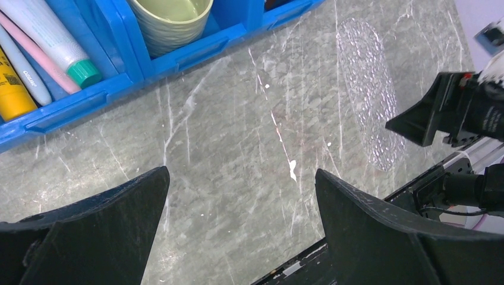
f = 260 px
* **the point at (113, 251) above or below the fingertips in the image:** below
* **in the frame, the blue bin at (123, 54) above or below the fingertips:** above
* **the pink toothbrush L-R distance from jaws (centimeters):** left: 20.5
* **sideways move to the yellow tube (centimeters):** left: 21.9
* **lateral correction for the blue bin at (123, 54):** left
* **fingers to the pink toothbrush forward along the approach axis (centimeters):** 14.9
